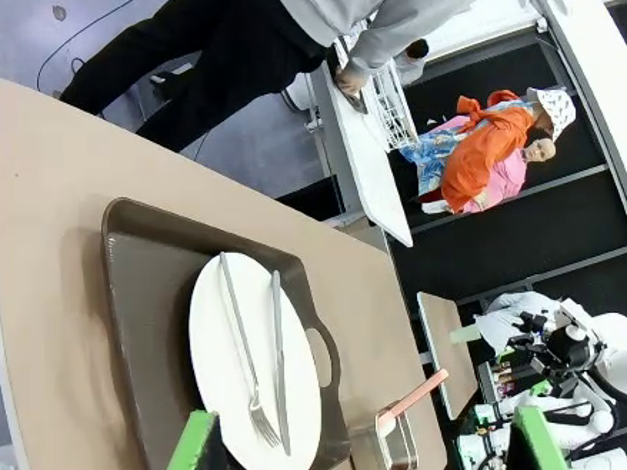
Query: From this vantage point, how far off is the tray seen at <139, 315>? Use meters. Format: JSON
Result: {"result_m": 0.42}
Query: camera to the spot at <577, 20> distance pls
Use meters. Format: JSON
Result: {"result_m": 4.39}
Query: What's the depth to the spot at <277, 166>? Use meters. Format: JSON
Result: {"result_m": 2.97}
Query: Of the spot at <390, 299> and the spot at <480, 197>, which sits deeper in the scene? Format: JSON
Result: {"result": "spot at <480, 197>"}
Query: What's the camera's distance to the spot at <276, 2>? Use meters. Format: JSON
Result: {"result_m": 1.07}
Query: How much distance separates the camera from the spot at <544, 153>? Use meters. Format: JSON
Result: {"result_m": 2.81}
